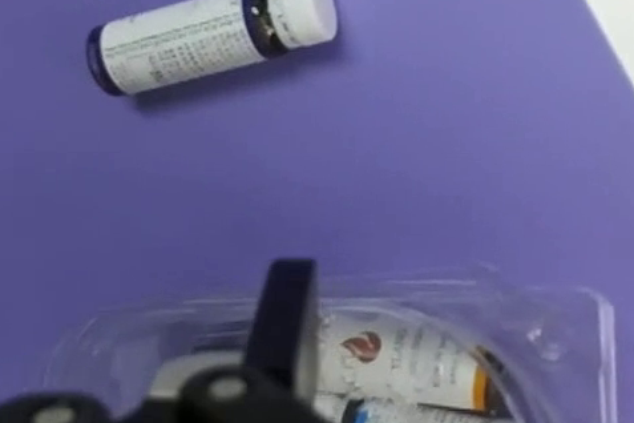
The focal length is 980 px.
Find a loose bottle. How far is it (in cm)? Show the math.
Pixel: (209, 32)
Opposite edges: (89, 68), (334, 1)
Size in the image = sqrt((334 - 89)^2 + (68 - 1)^2) = 254 px
Real size: about 8.1 cm
Depth = focal length * real size / size in the image = 980 * 8.1 / 254 = 31.3 cm
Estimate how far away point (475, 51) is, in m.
0.300
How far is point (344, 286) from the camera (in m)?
0.319
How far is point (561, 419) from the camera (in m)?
0.262
